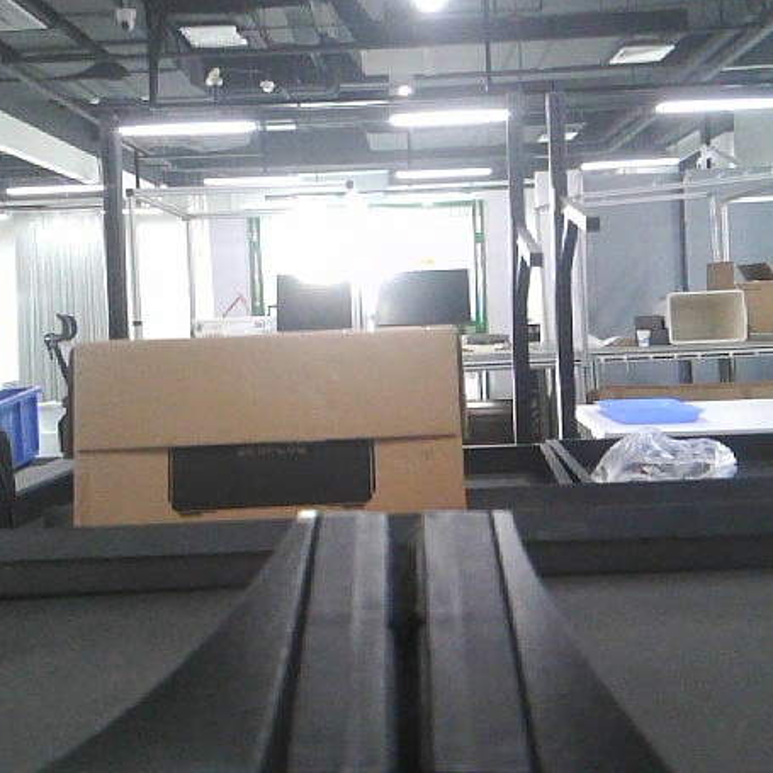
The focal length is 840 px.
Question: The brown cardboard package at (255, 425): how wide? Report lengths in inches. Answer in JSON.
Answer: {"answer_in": 8.6}

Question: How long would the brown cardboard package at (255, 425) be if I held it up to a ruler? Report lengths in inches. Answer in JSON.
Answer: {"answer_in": 18.5}

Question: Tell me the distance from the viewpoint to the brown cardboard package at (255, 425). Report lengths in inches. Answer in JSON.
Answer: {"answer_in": 40.1}

